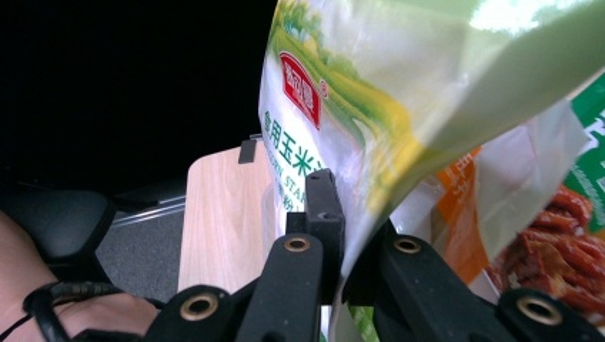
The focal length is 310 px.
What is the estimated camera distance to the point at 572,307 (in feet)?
0.58

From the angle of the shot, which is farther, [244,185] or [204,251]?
[244,185]

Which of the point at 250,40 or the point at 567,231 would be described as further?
the point at 250,40

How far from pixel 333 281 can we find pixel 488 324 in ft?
0.13

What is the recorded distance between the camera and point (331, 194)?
0.298ft

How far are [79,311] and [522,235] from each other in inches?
11.88

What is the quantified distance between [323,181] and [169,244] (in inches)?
46.42

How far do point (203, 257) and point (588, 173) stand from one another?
334 mm

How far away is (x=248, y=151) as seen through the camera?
1.425ft

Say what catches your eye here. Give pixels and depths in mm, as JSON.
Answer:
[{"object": "snack packet", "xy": [557, 235], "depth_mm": 197}]

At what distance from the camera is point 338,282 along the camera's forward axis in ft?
0.26

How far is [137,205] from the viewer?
1.26 meters

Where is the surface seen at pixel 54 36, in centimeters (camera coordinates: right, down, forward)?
(-55.6, -30.7, 69.4)

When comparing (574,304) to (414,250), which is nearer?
(414,250)

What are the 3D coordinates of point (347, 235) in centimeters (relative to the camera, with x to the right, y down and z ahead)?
(1.2, 1.6, 7.9)

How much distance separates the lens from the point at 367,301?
8.1cm

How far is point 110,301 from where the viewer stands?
20.7 centimetres

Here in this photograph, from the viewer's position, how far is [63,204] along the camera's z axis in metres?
0.34
